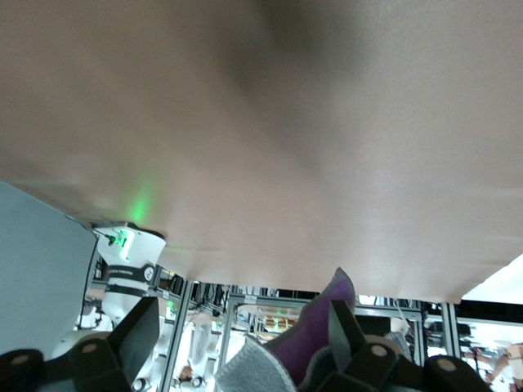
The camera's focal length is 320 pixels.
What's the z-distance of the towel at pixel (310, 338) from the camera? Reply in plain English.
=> Depth: 21.7 cm.
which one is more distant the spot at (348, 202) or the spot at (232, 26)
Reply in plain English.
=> The spot at (348, 202) is deeper.
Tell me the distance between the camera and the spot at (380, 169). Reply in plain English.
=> Around 48.3 cm.
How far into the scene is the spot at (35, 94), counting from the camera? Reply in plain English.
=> Depth: 41.7 cm.
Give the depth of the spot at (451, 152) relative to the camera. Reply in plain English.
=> That's 42.6 cm.
